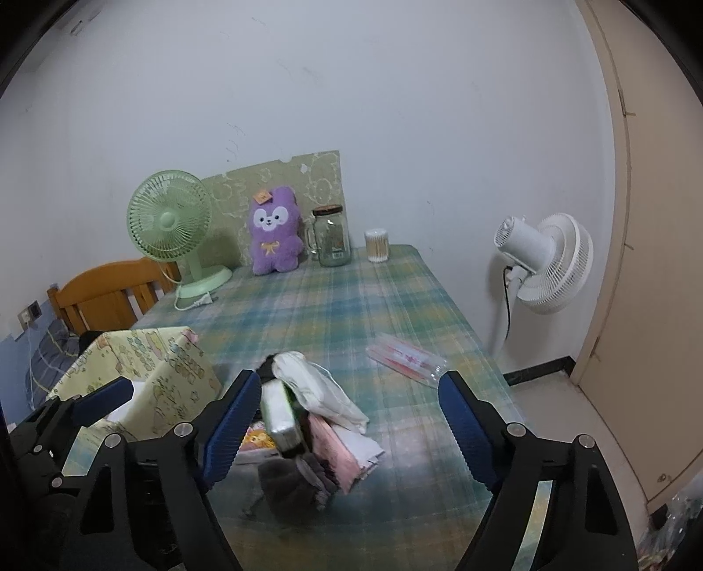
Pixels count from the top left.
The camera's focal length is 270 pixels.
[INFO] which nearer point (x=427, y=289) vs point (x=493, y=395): Point (x=493, y=395)
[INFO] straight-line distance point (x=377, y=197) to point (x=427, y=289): 13 inches
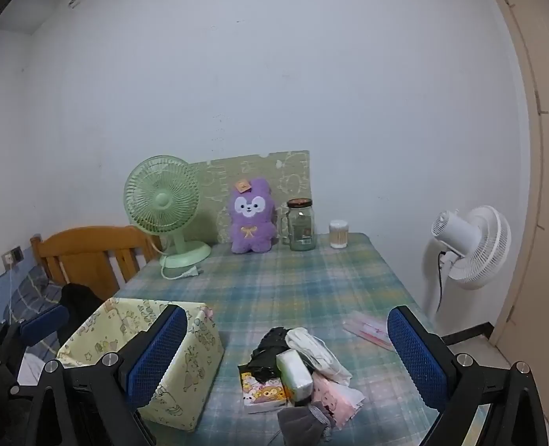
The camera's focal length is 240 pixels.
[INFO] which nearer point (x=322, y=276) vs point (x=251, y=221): Point (x=322, y=276)
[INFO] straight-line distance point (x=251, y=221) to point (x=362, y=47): 27 inches
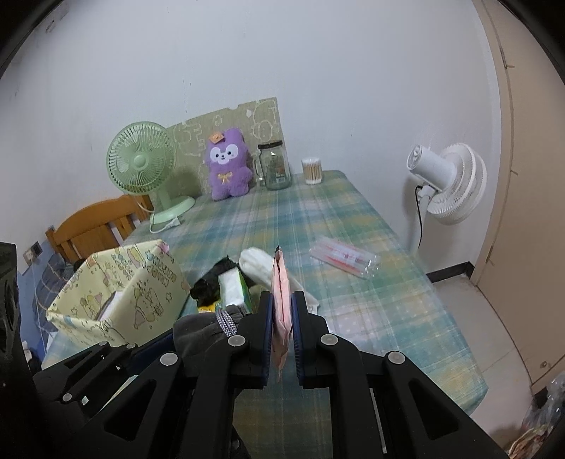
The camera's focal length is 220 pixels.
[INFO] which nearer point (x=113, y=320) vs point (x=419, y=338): Point (x=113, y=320)
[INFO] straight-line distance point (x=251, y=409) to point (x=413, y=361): 6 inches
